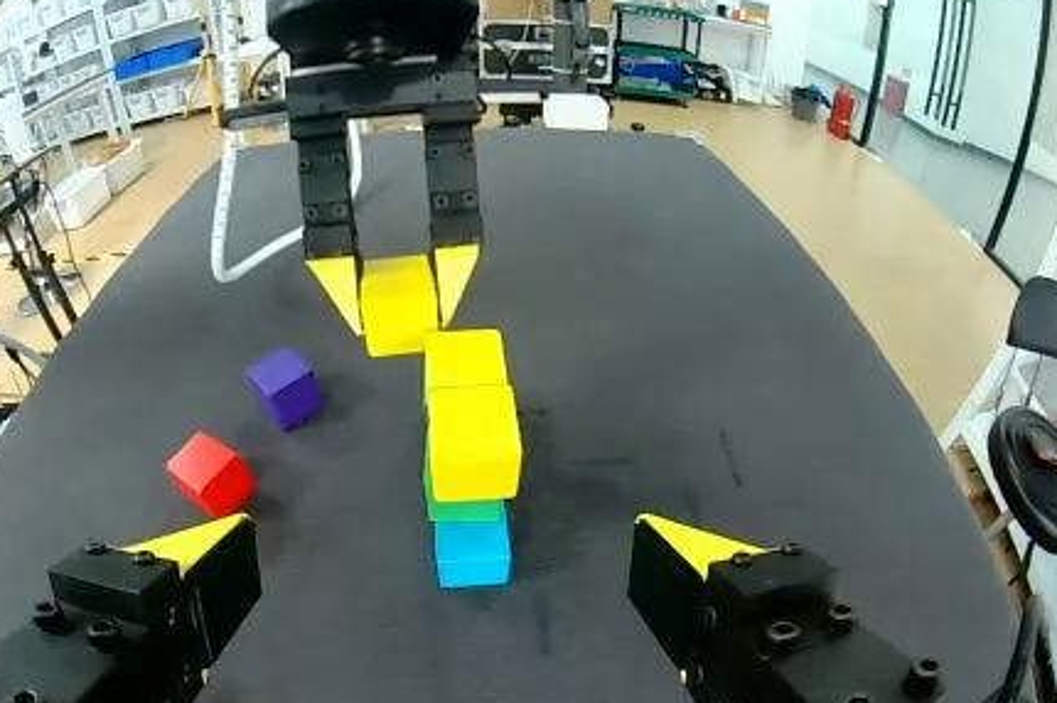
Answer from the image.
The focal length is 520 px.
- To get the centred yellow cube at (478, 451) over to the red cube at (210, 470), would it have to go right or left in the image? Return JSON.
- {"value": "left"}
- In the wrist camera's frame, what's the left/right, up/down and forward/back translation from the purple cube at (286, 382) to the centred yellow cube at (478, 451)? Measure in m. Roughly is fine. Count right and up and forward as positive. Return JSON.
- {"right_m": 0.10, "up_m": -0.01, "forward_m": -0.11}
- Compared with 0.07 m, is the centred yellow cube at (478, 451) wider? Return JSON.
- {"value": false}
